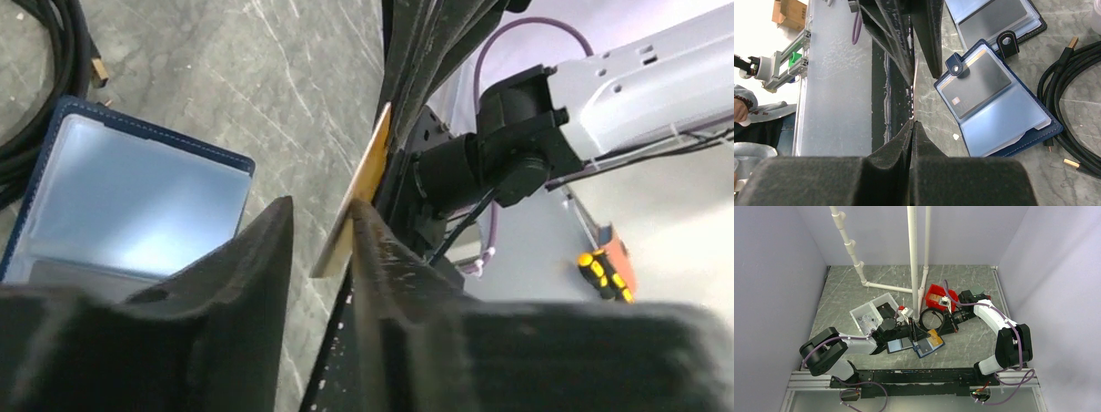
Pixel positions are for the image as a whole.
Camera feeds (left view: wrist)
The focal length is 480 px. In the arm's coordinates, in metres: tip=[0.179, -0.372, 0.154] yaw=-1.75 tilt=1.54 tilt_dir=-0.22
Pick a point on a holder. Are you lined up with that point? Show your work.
Holder: pixel (135, 204)
Where the gripper would land if lowered vertically: (126, 307)
Error right in the image ~ -0.019 m
Error up in the image ~ 0.039 m
Image right, in the arm's axes = (cos(yaw), sin(yaw)) = (cos(-1.75), sin(-1.75)) = (-0.178, -0.984)
Image up, in the arm's axes = (-sin(yaw), cos(yaw)) = (0.984, -0.178)
Move = error right * image right + error up * image up = -0.019 * (-0.178, -0.984) + 0.039 * (0.984, -0.178) = (0.042, 0.012) m
Goal = tip + move = (0.179, -0.372) + (0.042, 0.012) = (0.221, -0.360) m
Length of the move = sqrt(0.042**2 + 0.012**2) = 0.044 m
Lined up (within 0.02 m)? 0.044 >= 0.02, so no
